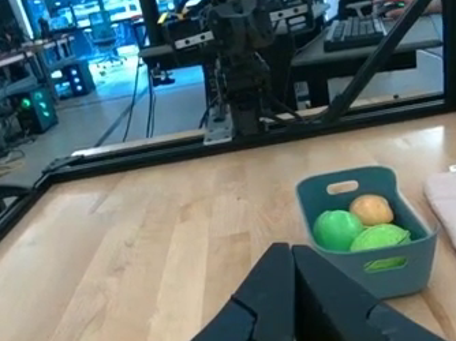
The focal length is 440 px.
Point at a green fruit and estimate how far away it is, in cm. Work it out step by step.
Location: (337, 228)
Opposite edges: (313, 230), (362, 230)
Span in pixels = 362 - 313 = 49 px
Physical span ~ 4.4 cm
Distance from the camera = focal length * physical span / span in pixels = 440 * 4.4 / 49 = 39.5 cm
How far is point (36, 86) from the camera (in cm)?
431.1
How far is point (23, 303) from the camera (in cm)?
46.2
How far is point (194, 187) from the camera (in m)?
0.662
